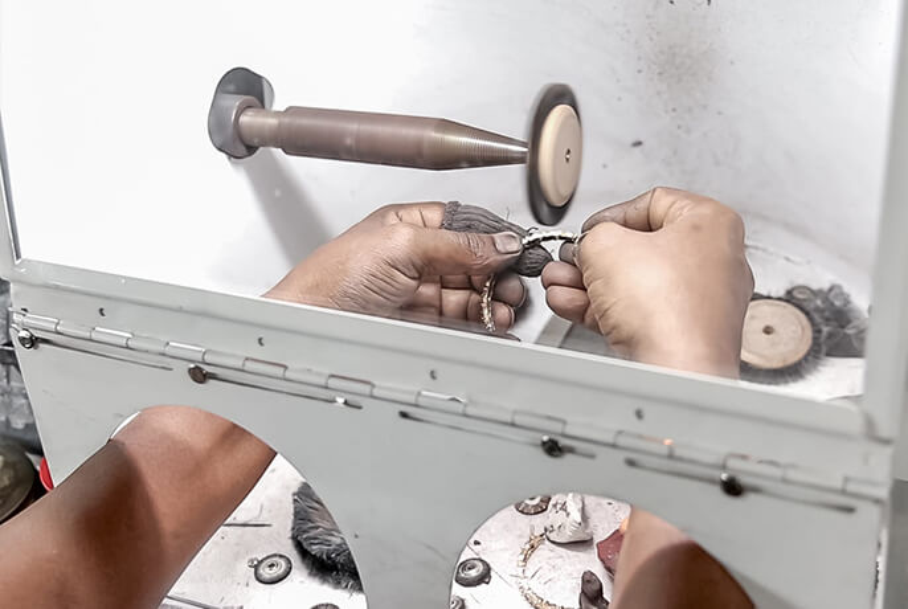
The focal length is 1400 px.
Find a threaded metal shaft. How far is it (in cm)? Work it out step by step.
Position in the image: (377, 139)
Edge pixels: (237, 126), (526, 152)
Apparent size = sqrt((526 - 237)**2 + (152 - 126)**2) = 290 px
Real size ~ 18.7 cm
Depth = focal length * real size / apparent size = 1400 * 18.7 / 290 = 90.3 cm
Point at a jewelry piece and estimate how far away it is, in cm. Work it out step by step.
Position in the image: (527, 242)
Edge pixels: (479, 317), (556, 231)
Apparent size = sqrt((556 - 479)**2 + (317 - 231)**2) = 115 px
Real size ~ 7.3 cm
Depth = focal length * real size / apparent size = 1400 * 7.3 / 115 = 88.9 cm
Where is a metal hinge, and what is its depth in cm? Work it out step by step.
Position in the image: (455, 411)
Edge pixels: (12, 325), (879, 497)
Apparent size = sqrt((879 - 12)**2 + (497 - 325)**2) = 884 px
Real size ~ 50.9 cm
Depth = focal length * real size / apparent size = 1400 * 50.9 / 884 = 80.6 cm
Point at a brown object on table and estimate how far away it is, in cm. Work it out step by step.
Position in the image: (774, 335)
Edge pixels: (741, 350), (809, 319)
Apparent size = sqrt((809 - 741)**2 + (350 - 319)**2) = 75 px
Real size ~ 4.4 cm
Depth = focal length * real size / apparent size = 1400 * 4.4 / 75 = 82.1 cm
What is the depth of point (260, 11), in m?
0.972
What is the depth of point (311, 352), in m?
0.844
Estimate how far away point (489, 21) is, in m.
0.927
